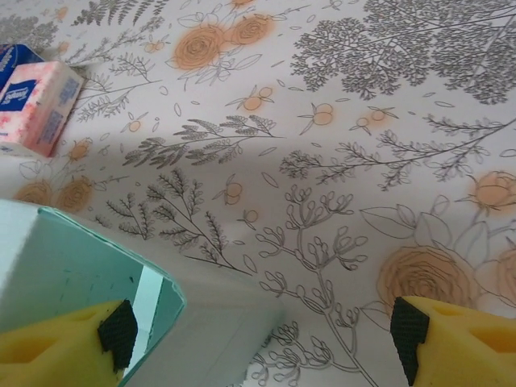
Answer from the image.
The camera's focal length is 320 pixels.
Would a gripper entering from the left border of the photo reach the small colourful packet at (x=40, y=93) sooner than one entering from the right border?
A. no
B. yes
B
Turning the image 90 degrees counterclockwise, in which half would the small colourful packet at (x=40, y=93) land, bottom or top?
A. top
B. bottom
B
